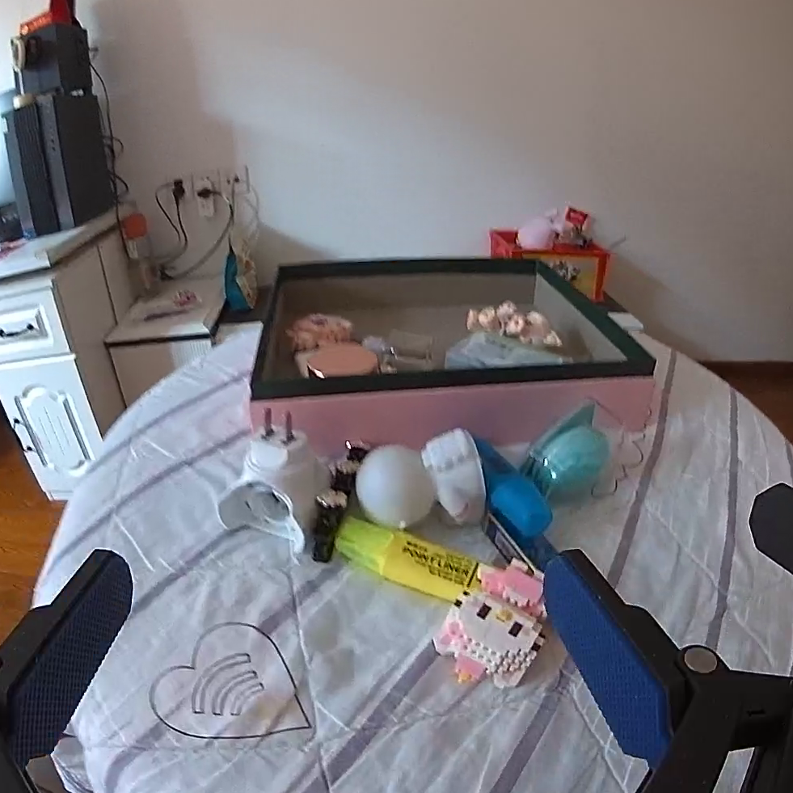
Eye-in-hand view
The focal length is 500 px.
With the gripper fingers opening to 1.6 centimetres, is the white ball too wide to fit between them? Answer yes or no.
yes

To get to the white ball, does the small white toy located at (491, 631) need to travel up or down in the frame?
up

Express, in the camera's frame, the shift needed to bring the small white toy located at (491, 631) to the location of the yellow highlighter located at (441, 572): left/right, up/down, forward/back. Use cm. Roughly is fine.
left by 1 centimetre, up by 1 centimetre, forward by 4 centimetres

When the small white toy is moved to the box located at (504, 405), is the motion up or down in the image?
up

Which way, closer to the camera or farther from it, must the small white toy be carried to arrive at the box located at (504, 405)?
farther

